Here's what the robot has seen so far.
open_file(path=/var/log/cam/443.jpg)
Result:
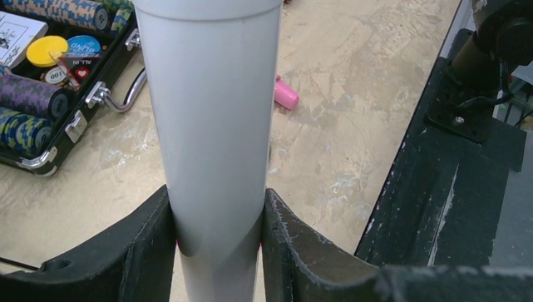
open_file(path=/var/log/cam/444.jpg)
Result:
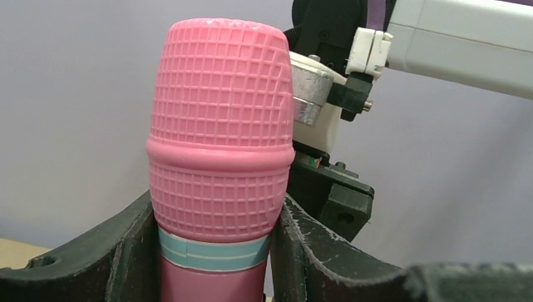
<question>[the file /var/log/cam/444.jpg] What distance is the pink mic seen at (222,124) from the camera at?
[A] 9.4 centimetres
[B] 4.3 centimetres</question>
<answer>[A]</answer>
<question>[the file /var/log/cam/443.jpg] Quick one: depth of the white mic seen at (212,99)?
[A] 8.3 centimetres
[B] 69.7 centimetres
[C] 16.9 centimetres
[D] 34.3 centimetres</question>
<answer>[A]</answer>
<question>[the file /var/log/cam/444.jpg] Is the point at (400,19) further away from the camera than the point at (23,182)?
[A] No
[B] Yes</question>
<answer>[A]</answer>
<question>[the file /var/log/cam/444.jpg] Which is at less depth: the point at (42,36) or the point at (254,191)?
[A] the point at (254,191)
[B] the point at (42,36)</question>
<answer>[A]</answer>
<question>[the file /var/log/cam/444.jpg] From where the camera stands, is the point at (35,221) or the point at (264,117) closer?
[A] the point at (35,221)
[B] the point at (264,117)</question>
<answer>[B]</answer>
